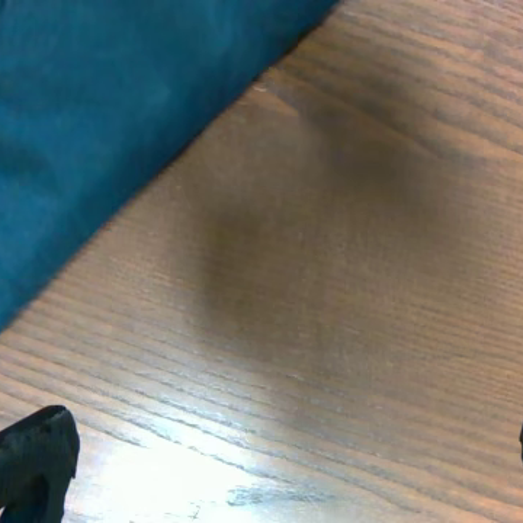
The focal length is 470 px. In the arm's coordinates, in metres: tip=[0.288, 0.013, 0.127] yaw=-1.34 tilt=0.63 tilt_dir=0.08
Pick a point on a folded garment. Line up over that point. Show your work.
Folded garment: at (23, 132)
Spot straight below the gripper: (267, 378)
Gap right in the image: about -0.110 m
Gap up in the image: about 0.106 m
Image right, in the arm's axes = (cos(yaw), sin(yaw)) = (cos(-1.34), sin(-1.34)) = (0.229, -0.973)
Image up, in the arm's axes = (-sin(yaw), cos(yaw)) = (0.973, 0.229)
Move = gap right * image right + gap up * image up = -0.110 * (0.229, -0.973) + 0.106 * (0.973, 0.229) = (0.078, 0.131) m
Target = tip + move = (0.288, 0.013) + (0.078, 0.131) = (0.366, 0.144) m
Length of the move = sqrt(0.078^2 + 0.131^2) = 0.152 m
Already lined up (within 0.02 m)? 0.152 >= 0.02, so no
